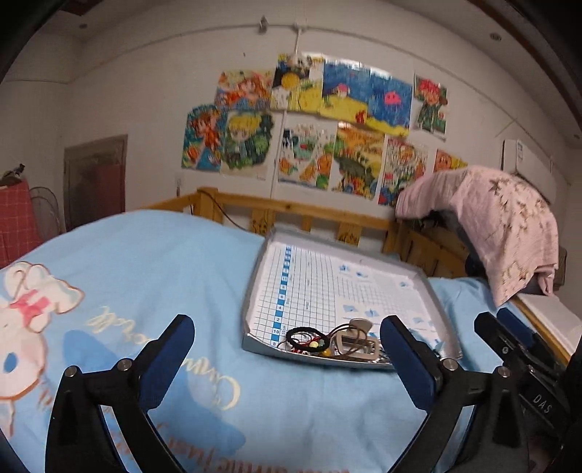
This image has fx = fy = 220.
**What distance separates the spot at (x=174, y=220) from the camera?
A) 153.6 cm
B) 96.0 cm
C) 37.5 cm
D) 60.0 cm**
C

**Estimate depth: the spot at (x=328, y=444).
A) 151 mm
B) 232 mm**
A

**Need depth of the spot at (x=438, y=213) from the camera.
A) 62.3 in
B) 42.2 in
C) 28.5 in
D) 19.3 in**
C

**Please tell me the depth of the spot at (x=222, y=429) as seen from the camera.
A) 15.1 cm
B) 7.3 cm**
A

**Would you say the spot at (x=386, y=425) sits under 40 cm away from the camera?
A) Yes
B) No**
A

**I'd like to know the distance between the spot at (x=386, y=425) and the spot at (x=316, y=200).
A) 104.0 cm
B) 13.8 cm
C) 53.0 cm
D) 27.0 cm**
A

